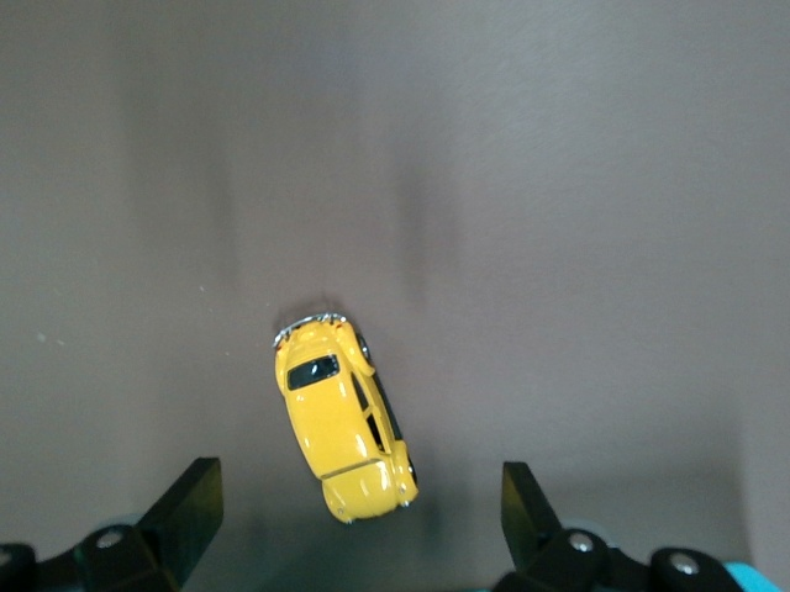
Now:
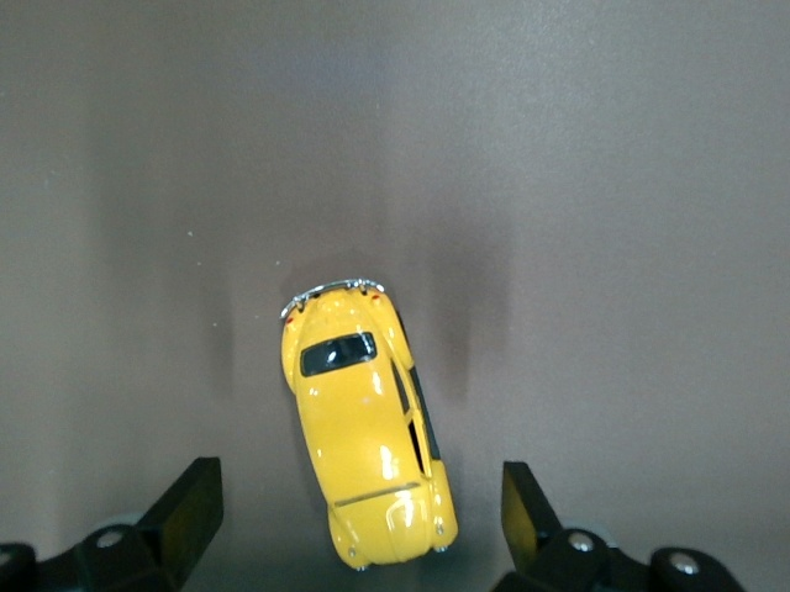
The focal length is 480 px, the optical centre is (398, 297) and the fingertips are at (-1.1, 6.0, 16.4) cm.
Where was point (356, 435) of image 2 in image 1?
[330, 428]
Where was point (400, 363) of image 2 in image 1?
[359, 373]
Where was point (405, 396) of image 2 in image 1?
[364, 397]
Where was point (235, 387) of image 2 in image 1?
[243, 397]
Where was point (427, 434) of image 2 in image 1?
[387, 422]
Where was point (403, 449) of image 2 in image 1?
[364, 435]
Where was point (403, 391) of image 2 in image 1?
[361, 394]
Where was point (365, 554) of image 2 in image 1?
[350, 511]
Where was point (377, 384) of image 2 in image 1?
[343, 391]
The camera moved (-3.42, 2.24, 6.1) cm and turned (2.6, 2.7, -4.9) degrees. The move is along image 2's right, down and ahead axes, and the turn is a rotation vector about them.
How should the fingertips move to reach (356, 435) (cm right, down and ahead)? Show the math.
Same point in image 1: (330, 428)
Lens distortion: small
Corrected for the turn = (330, 428) rotated by (-2.6, -2.7, 4.9) degrees = (294, 445)
Parallax in x = 294 - 356 = -62 px
Pixels from centre = 294 - 398 = -104 px
Depth = (focal length * move right - pixels from centre * move ahead) / parallax = (480 * (-3.42) - (-104) * 6.1) / (-62) = (-1641.6 - (-634.4)) / (-62) = -1007.2 / (-62) = 16.2 cm
Right of the camera = (x - centre x) * depth / focal length = (356 - 398) * 16.2 / 480 = -1.4 cm
Down from the camera = (y - centre y) * depth / focal length = (435 - 297) * 16.2 / 480 = 4.7 cm
From the fingertips = (right, down, depth) - fingertips = (-1.4, 4.7, 16.2) - (-1.1, 6.0, 16.4) = (-0.3, -1.3, -0.2) cm
Would the fingertips close on that exact spot? maybe
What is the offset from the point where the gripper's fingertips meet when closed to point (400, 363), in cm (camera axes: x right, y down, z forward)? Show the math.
Same point in image 1: (359, 373)
Lens distortion: small
Corrected for the turn = (359, 373) rotated by (-2.6, -2.7, 4.9) degrees = (328, 391)
Parallax in x = 328 - 400 = -72 px
Pixels from centre = 328 - 398 = -70 px
Depth = (focal length * move right - pixels from centre * move ahead) / parallax = (480 * (-3.42) - (-70) * 6.1) / (-72) = (-1641.6 - (-427)) / (-72) = -1214.6 / (-72) = 16.9 cm
Right of the camera = (x - centre x) * depth / focal length = (400 - 398) * 16.9 / 480 = 0.1 cm
Down from the camera = (y - centre y) * depth / focal length = (363 - 297) * 16.9 / 480 = 2.3 cm
From the fingertips = (right, down, depth) - fingertips = (0.1, 2.3, 16.9) - (-1.1, 6.0, 16.4) = (1.2, -3.7, 0.5) cm
Would the fingertips close on that exact spot? no
